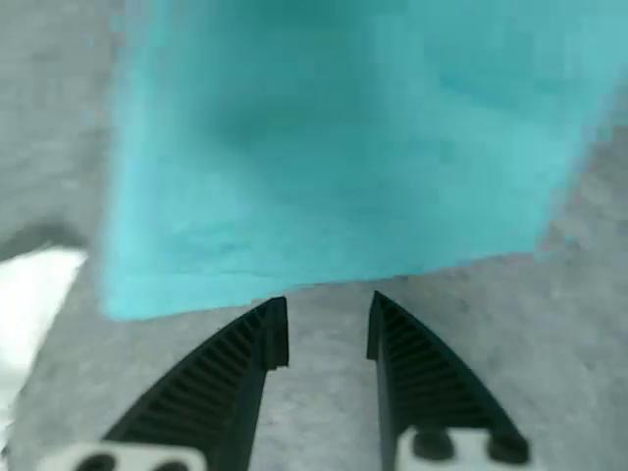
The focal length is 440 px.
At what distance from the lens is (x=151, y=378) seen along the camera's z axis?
24.0 centimetres

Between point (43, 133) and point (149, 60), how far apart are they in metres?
0.062

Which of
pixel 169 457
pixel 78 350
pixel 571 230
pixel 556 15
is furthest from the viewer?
pixel 78 350

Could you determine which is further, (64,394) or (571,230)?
(64,394)

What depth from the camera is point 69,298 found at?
22.8 cm

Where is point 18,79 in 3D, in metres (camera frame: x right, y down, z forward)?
(-0.131, -0.070, 0.198)

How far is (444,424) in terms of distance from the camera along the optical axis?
0.267 ft

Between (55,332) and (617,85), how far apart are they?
11.38 inches

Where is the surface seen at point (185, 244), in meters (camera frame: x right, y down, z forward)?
(-0.061, 0.004, 0.215)

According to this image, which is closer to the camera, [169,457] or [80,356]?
[169,457]

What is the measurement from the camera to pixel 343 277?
0.215 m

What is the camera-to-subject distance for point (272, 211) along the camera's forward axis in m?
0.207

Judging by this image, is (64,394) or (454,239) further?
(64,394)

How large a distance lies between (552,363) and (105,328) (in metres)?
0.229

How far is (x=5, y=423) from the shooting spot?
22.3 centimetres

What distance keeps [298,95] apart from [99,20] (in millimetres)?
90

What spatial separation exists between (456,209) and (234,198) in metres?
0.102

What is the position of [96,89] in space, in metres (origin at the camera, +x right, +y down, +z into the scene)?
(-0.095, -0.065, 0.197)

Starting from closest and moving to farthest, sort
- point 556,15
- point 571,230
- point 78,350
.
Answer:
point 556,15
point 571,230
point 78,350

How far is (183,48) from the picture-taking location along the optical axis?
189 mm

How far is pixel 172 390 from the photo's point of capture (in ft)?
0.301

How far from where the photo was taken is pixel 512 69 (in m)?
0.183

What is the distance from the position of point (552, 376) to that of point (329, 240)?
0.437ft
